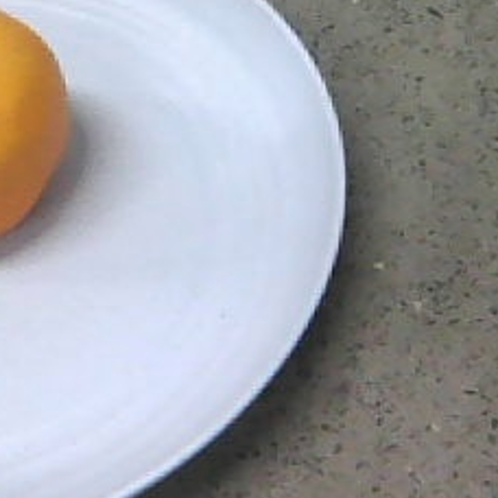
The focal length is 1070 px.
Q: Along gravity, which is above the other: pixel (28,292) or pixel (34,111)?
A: pixel (34,111)
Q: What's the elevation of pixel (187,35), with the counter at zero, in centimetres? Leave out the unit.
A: 1.6
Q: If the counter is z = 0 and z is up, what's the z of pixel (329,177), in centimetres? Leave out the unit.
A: 2.9
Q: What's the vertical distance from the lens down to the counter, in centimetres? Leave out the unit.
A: 25.6
